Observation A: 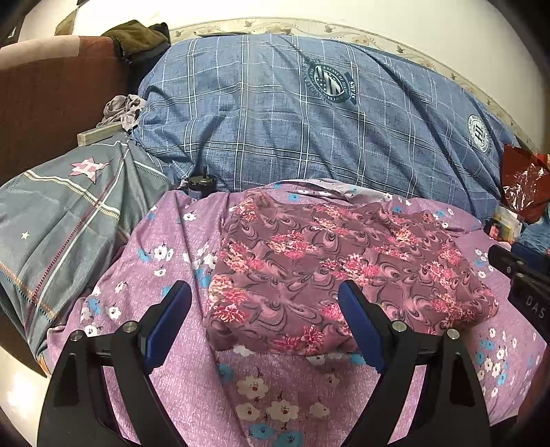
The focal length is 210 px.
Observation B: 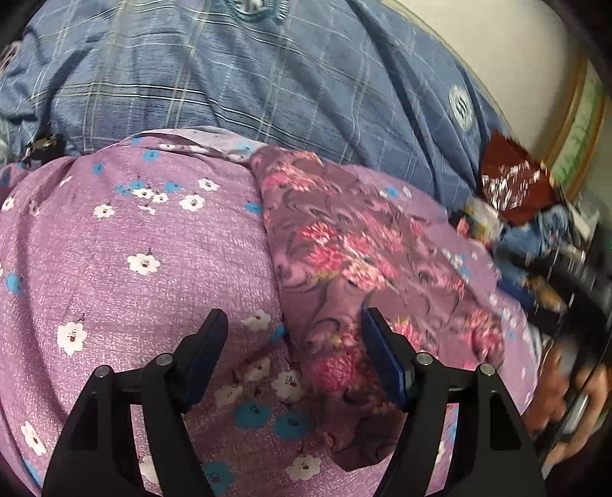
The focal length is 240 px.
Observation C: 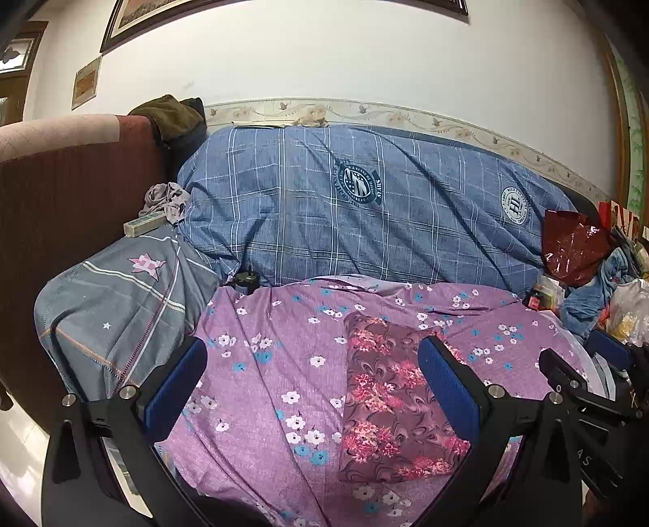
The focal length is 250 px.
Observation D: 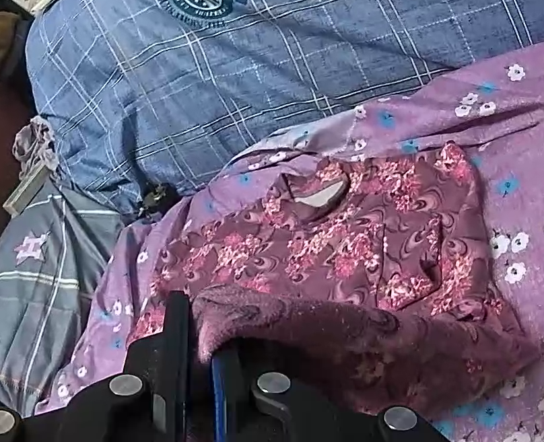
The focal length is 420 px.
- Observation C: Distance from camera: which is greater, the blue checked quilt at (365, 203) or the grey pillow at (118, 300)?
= blue checked quilt
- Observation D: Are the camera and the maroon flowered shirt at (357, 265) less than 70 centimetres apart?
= yes
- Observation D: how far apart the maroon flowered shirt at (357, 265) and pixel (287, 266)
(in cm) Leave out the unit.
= 9.3
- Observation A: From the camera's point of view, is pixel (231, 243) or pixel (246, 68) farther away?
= pixel (246, 68)
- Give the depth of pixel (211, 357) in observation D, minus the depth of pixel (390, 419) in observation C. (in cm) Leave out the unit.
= -16.7
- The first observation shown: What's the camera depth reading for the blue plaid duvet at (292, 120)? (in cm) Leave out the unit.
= 42.2
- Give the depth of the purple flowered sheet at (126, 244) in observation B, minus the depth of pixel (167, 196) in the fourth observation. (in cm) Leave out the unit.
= -58.7
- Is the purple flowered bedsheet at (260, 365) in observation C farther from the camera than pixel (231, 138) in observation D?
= no
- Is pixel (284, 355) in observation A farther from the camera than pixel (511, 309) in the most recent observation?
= no
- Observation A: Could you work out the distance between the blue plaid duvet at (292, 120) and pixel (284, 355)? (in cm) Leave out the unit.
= 43.3
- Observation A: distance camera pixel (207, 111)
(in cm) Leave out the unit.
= 44.2
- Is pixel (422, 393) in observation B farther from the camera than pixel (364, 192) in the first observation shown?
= no
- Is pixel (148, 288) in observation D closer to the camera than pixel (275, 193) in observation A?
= no
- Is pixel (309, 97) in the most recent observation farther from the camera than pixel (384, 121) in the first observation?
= yes
